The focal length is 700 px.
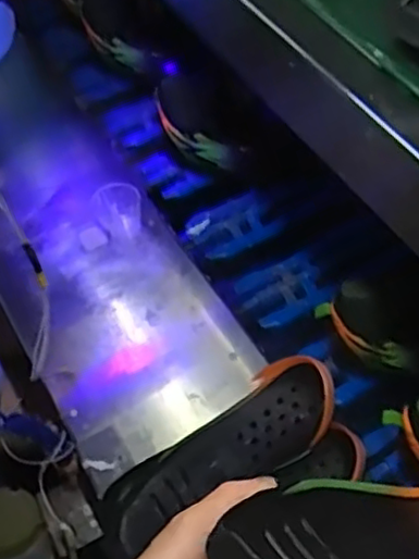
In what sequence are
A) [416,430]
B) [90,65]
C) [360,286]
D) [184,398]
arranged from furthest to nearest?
[90,65], [184,398], [360,286], [416,430]

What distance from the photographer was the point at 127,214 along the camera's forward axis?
948 millimetres

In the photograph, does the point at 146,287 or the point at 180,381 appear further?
the point at 146,287

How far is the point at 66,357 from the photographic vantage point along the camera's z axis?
864 millimetres

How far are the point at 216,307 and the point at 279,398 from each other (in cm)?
23.7

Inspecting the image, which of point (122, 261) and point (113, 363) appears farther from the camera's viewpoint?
point (122, 261)

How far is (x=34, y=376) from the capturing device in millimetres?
831

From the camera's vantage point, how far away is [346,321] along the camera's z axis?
2.425 feet

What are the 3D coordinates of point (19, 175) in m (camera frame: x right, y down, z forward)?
(-0.328, -0.174, 1.317)

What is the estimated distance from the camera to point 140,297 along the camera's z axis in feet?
2.93

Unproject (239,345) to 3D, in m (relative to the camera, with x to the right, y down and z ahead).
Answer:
(0.036, 0.079, 0.827)

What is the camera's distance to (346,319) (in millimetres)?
736

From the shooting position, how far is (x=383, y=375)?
2.609ft

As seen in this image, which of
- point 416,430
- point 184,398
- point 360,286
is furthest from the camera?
point 184,398

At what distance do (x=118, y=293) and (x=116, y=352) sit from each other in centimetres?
8.5

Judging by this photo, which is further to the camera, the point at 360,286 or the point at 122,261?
the point at 122,261

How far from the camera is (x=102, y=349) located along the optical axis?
85.3 cm

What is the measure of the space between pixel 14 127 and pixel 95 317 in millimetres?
620

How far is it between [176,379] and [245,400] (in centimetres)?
16.9

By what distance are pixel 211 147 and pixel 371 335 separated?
369 mm

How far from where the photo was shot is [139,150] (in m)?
1.09

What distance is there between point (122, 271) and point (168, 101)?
0.24 m

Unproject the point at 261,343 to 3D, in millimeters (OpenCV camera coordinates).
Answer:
(64, 79, 863)
